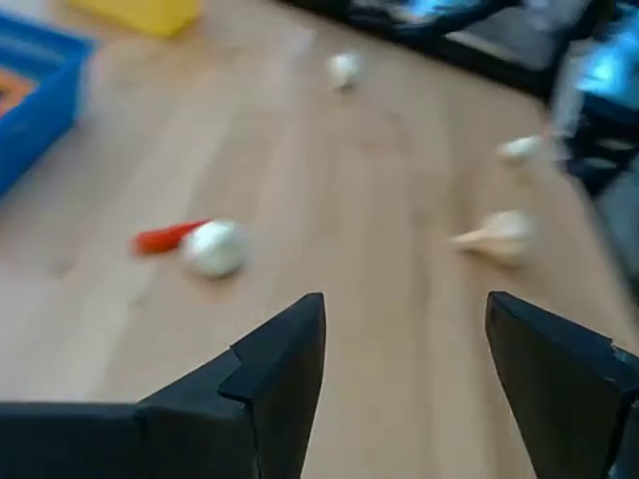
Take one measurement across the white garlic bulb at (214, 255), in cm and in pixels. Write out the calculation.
Actual size ~ 3.6 cm
Edge pixels: (214, 221), (214, 276)
Size in the image = 276 - 221 = 55 px
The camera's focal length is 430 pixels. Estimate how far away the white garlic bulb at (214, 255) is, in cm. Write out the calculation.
Distance from the camera = focal length * actual size / size in the image = 430 * 3.6 / 55 = 28.1 cm
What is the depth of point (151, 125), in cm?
36.6
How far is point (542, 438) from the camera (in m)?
0.079
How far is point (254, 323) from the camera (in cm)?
27.9
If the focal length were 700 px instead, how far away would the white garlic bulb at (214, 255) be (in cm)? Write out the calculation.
Distance from the camera = focal length * actual size / size in the image = 700 * 3.6 / 55 = 45.8 cm
